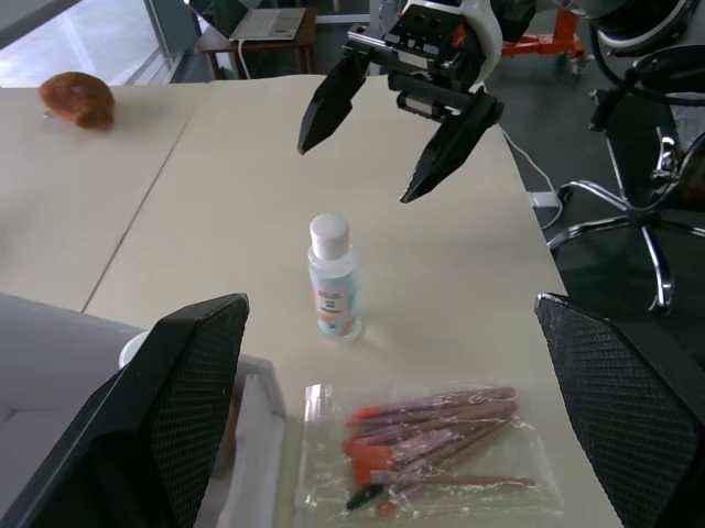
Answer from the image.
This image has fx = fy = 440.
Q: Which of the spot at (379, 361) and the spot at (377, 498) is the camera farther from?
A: spot at (379, 361)
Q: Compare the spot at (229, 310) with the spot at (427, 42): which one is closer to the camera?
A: spot at (229, 310)
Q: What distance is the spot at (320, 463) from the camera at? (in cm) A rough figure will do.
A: 26
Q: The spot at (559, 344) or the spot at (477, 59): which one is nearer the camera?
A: spot at (559, 344)
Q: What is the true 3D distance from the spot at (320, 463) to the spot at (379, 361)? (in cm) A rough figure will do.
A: 8
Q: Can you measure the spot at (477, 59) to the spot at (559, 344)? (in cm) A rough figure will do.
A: 21
